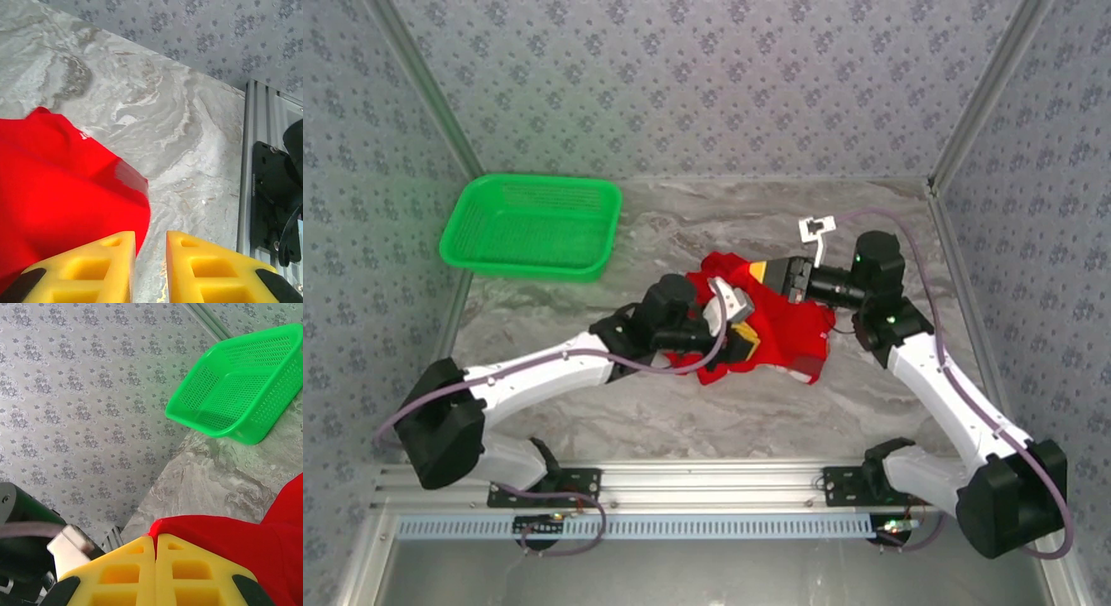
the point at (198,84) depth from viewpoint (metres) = 0.51
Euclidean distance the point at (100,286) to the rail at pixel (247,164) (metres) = 0.39
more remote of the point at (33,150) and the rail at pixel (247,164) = rail at pixel (247,164)
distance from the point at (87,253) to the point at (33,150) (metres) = 0.23
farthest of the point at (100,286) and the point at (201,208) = point at (201,208)
